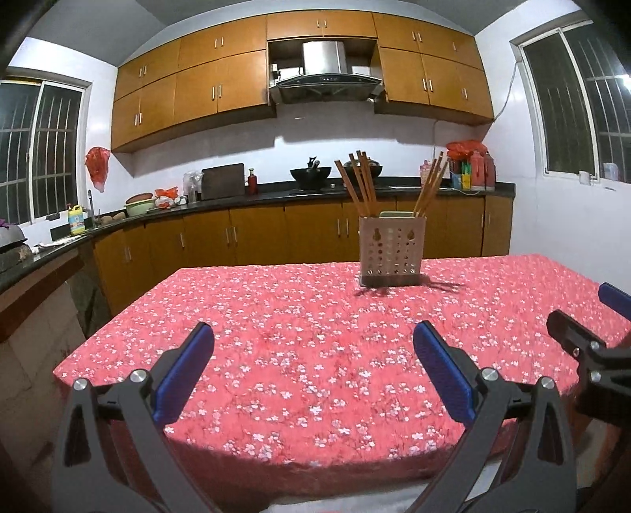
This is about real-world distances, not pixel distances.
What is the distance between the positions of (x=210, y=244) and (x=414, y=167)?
6.037 feet

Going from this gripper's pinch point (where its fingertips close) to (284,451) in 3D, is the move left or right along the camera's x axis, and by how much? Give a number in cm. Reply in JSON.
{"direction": "left", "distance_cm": 2.6}

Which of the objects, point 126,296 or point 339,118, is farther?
point 339,118

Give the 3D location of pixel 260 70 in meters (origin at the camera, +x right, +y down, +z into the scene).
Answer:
(-0.414, -1.421, 1.404)

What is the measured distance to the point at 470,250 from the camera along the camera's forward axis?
1.64 m

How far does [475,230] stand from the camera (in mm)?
1587

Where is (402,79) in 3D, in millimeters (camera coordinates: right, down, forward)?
(686, -1397, 1433)

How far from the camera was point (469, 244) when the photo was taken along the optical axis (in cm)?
162.4

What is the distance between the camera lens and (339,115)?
185.5 centimetres

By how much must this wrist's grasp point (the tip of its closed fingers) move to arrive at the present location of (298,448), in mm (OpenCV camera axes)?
(-14, 132, 32)

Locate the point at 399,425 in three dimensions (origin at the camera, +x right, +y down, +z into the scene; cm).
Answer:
(7.9, 15.7, 17.7)

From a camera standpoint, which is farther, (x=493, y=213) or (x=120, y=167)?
(x=120, y=167)

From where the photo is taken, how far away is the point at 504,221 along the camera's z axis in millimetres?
1561

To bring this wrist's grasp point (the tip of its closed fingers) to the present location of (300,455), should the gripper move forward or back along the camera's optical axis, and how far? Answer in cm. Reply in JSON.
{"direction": "forward", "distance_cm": 2.5}

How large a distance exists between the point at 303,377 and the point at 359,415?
0.08 m

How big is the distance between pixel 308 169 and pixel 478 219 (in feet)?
4.44

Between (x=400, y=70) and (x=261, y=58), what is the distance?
3.578 ft

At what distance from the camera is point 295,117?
6.084 ft

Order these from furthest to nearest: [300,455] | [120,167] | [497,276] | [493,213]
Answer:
[120,167] → [493,213] → [497,276] → [300,455]

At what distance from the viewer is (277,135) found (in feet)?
6.22

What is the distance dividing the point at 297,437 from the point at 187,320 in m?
0.29

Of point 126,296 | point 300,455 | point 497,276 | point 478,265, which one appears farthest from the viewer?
point 126,296

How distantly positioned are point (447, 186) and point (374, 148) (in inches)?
30.85

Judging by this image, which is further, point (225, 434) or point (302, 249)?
point (302, 249)

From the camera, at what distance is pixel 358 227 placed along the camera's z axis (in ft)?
5.19

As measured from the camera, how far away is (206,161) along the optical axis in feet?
6.37

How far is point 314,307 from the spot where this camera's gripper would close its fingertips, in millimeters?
288
